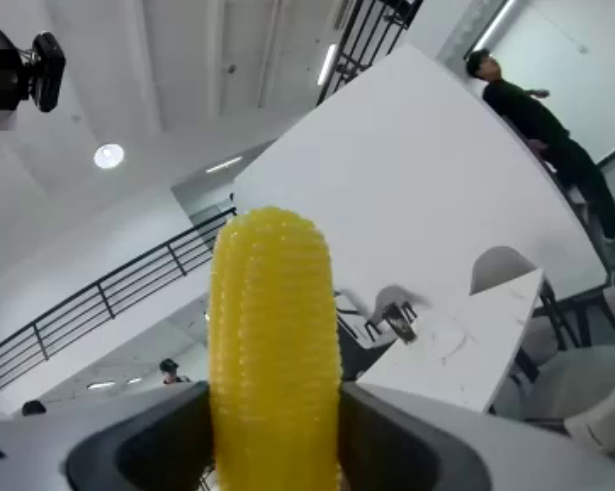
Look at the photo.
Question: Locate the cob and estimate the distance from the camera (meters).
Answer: column 274, row 379, 0.07 meters

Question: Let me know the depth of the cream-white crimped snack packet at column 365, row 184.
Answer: not in frame

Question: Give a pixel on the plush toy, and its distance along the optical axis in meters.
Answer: plush toy not found

